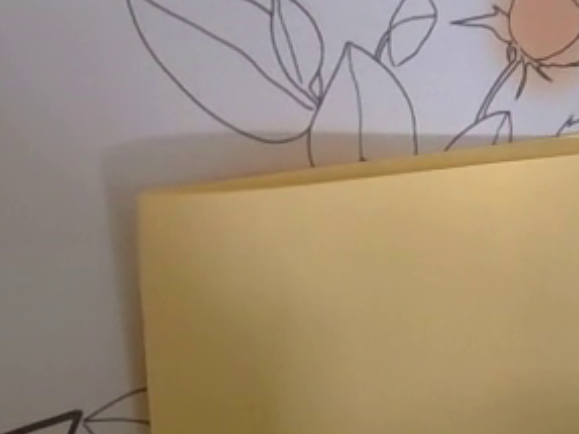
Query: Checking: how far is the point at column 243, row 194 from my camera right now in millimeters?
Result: The point at column 243, row 194 sits about 89 mm away.
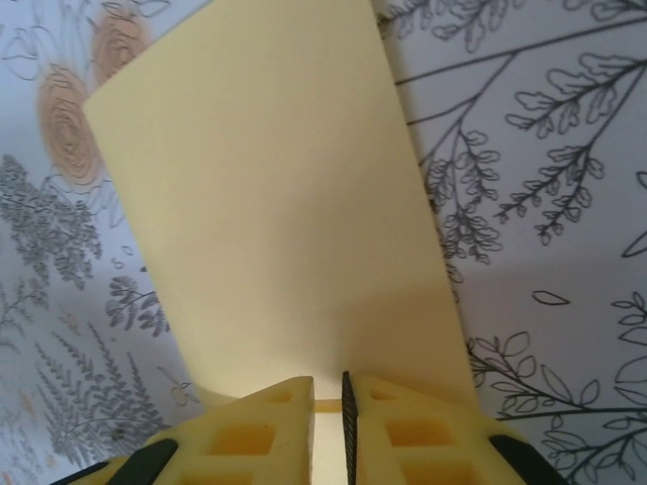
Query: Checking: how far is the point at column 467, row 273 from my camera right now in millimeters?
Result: The point at column 467, row 273 sits about 77 mm away.
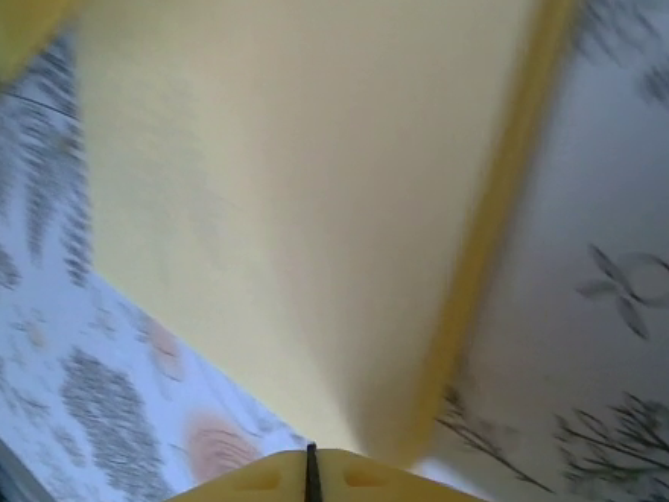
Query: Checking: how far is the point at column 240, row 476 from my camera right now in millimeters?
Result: The point at column 240, row 476 sits about 79 mm away.
